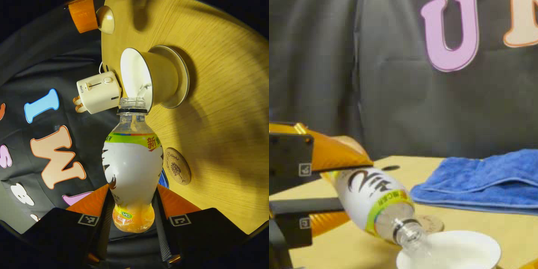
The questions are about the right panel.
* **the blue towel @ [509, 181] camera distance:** 0.448 m
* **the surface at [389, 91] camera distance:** 1.182 m
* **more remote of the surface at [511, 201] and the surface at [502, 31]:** The surface at [502, 31]
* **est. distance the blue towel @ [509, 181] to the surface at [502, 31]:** 0.551 m
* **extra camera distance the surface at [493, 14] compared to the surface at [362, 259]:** 0.436 m
